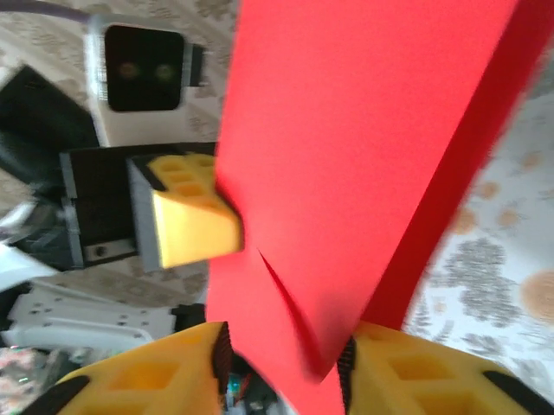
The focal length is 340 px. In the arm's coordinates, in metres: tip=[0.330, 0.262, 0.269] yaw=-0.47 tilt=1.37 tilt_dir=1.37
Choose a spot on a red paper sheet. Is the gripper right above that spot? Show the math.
Red paper sheet: at (351, 92)
Going straight down, the gripper lands at: (321, 348)
Offset right in the image ≈ 0.052 m
Offset up in the image ≈ 0.034 m
Image right, in the arm's axes = (cos(yaw), sin(yaw)) = (cos(-0.47), sin(-0.47)) = (0.892, -0.453)
Image up, in the arm's axes = (-sin(yaw), cos(yaw)) = (0.453, 0.892)
Move = offset right × image right + offset up × image up = 0.052 × (0.892, -0.453) + 0.034 × (0.453, 0.892) = (0.062, 0.007) m
Target = tip + move = (0.330, 0.262) + (0.062, 0.007) = (0.392, 0.269) m
Length of the move = √(0.062² + 0.007²) = 0.062 m
Lined up (within 0.02 m)? 0.062 ≥ 0.02, so no
